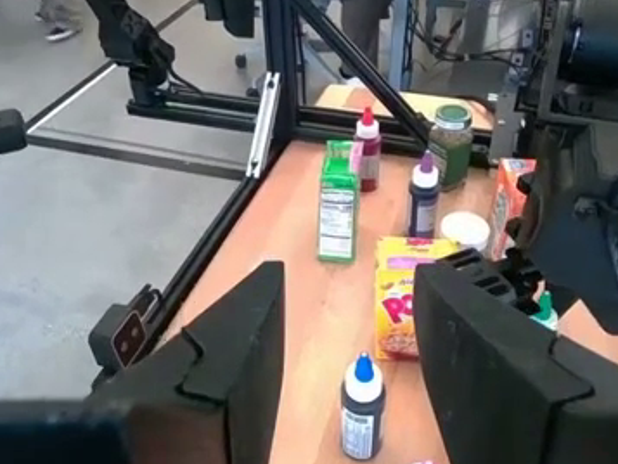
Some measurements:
How far forward along the approach axis does the box at 402,253 sit relative to the gripper's fingertips? -> 333 mm.
Compute the lateral displacement of the box at 402,253 from the center of the fingertips. -> 74 mm right.
